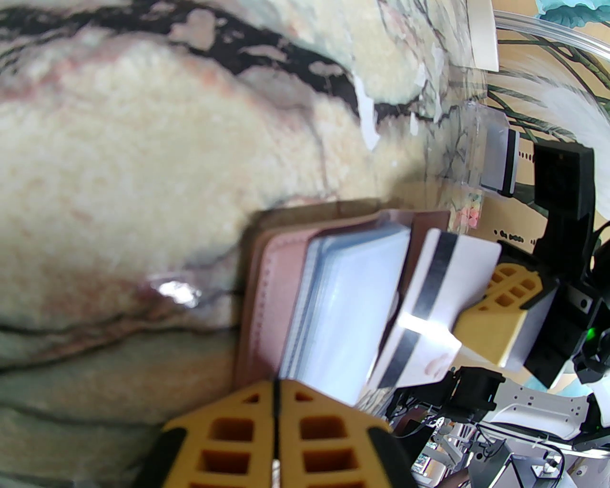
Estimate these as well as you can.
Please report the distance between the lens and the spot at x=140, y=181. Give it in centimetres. 5cm
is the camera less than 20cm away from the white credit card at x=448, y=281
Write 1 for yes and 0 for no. 1
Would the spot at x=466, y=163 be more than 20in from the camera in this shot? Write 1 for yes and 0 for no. 0
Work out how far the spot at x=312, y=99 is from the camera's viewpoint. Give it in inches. 3in
